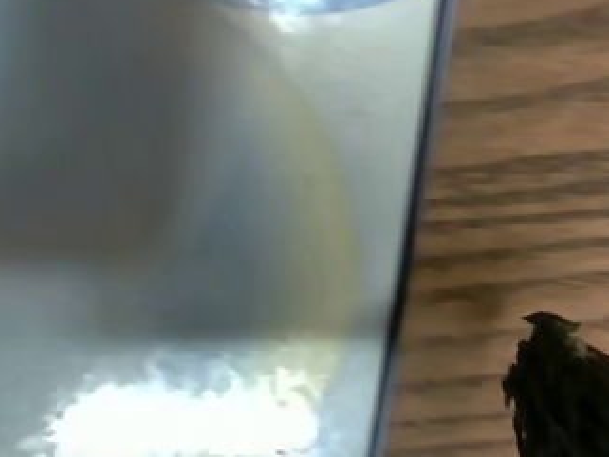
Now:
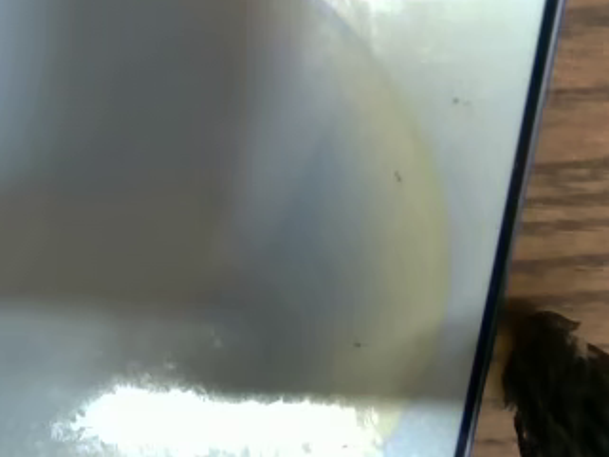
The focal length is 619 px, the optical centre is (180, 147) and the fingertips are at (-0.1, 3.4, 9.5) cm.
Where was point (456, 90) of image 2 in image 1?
[359, 102]
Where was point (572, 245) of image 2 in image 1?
[473, 242]
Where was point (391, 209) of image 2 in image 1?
[304, 209]
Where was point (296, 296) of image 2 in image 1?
[223, 290]
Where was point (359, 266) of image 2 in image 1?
[278, 261]
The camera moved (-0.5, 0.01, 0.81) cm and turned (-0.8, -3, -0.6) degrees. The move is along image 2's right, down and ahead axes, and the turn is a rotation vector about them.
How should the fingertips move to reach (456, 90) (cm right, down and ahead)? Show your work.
In image 1: (359, 102)
Lens distortion: small
Without the rotation = (359, 102) rotated by (0.8, 3, 0.6) degrees = (395, 95)
Disparity in x = 395 - 456 = -61 px
Pixels from centre = 395 - 180 = 215 px
Depth = (focal length · move right - pixels from centre · move ahead) / disparity = (619 · (-0.5) - 215 · 0.81) / (-61) = (-309.5 - 174.15) / (-61) = -483.65 / (-61) = 7.9 cm
Right of the camera = (x - centre x) · depth / focal length = (456 - 180) · 7.9 / 619 = 3.5 cm
Down from the camera = (y - centre y) · depth / focal length = (90 - 147) · 7.9 / 619 = -0.7 cm
From the fingertips = (right, down, depth) - fingertips = (3.5, -0.7, 7.9) - (-0.1, 3.4, 9.5) = (3.6, -4.1, -1.6) cm
Between the fingers? no
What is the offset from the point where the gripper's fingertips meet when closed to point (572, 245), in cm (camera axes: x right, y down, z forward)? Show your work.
In image 1: (473, 242)
Lens distortion: small
Without the rotation = (473, 242) rotated by (0.8, 3, 0.6) degrees = (512, 239)
Disparity in x = 512 - 572 = -60 px
Pixels from centre = 512 - 180 = 332 px
Depth = (focal length · move right - pixels from centre · move ahead) / disparity = (619 · (-0.5) - 332 · 0.81) / (-60) = (-309.5 - 268.92) / (-60) = -578.42 / (-60) = 9.6 cm
Right of the camera = (x - centre x) · depth / focal length = (572 - 180) · 9.6 / 619 = 6.1 cm
Down from the camera = (y - centre y) · depth / focal length = (245 - 147) · 9.6 / 619 = 1.5 cm
From the fingertips = (right, down, depth) - fingertips = (6.1, 1.5, 9.6) - (-0.1, 3.4, 9.5) = (6.2, -1.9, 0.1) cm
Between the fingers? no
